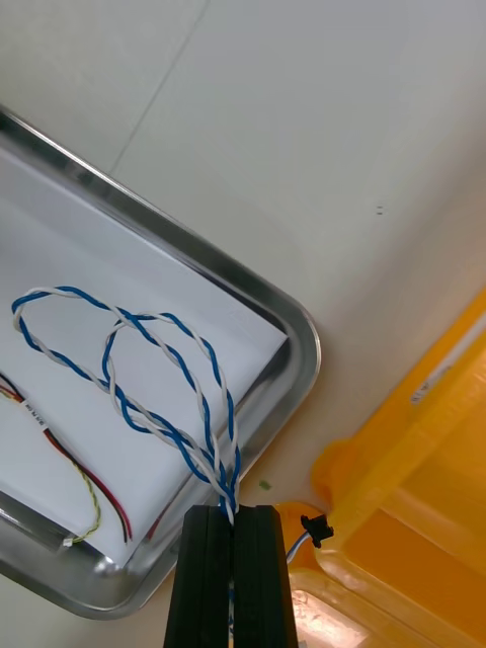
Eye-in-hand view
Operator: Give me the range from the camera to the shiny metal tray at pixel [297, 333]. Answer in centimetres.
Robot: 21.4
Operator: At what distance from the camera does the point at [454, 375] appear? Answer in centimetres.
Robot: 18.1
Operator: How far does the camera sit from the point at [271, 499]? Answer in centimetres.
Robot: 27.6
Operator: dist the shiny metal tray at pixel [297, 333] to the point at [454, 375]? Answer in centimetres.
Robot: 7.7
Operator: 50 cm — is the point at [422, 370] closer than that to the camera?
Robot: Yes.
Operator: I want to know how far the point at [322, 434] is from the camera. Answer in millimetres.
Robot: 262
